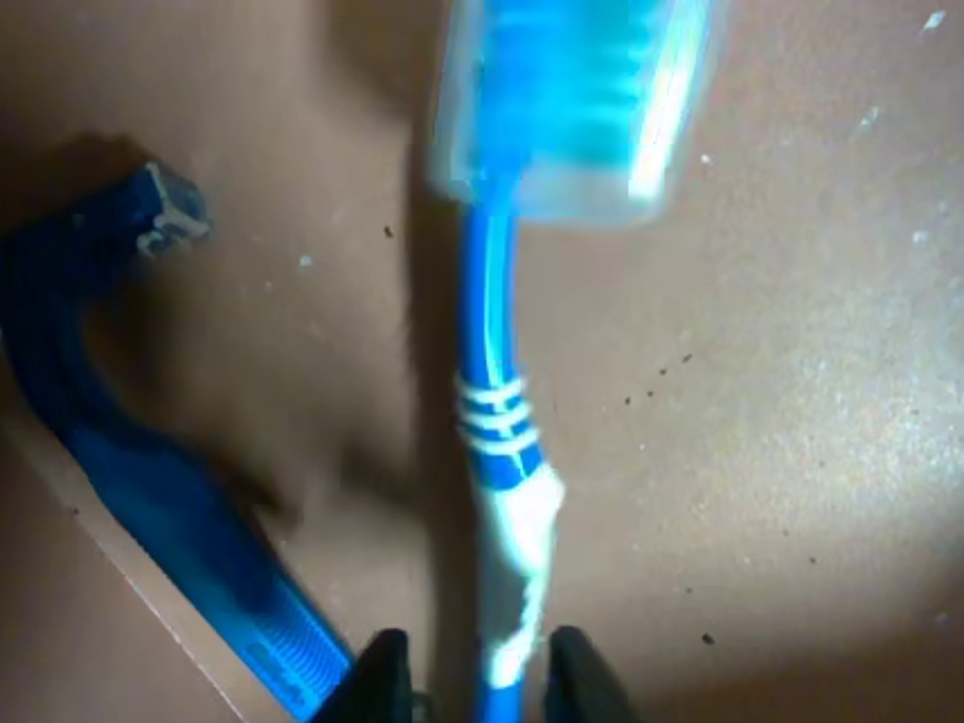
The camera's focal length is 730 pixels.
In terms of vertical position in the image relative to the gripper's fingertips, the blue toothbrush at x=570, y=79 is further up.
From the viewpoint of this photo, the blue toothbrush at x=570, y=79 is 71mm away.
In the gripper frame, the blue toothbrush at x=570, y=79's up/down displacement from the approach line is 70mm up.
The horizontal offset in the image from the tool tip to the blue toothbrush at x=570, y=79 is 9mm right.
